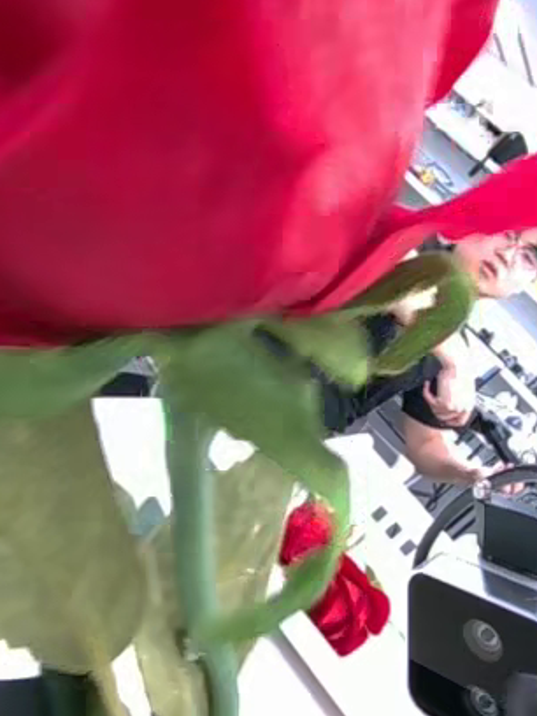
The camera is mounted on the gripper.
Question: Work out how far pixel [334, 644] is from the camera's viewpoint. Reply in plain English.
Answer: Roughly 0.595 m.

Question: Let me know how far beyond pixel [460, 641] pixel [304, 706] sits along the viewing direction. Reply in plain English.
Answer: Around 0.394 m, I think.

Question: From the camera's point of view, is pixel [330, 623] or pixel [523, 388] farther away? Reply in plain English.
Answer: Pixel [523, 388] is further away.

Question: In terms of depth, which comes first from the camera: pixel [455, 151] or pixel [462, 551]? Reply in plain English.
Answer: Pixel [462, 551].

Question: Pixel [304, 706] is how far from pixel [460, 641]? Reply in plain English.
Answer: Looks like 0.449 m.

